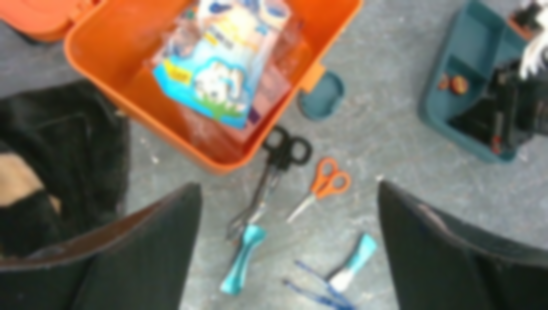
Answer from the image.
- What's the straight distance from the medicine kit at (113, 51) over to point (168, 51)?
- 0.056 metres.
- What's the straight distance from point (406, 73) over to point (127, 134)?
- 0.362 metres.
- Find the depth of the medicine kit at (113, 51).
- 0.296 metres.
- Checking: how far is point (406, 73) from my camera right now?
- 0.438 metres.
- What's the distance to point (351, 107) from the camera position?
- 0.412 metres.
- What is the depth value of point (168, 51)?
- 0.335 metres.
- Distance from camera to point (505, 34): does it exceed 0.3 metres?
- Yes.
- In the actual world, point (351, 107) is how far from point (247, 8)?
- 0.174 metres.
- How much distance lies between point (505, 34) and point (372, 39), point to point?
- 0.227 metres.
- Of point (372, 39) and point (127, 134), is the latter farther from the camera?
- No.
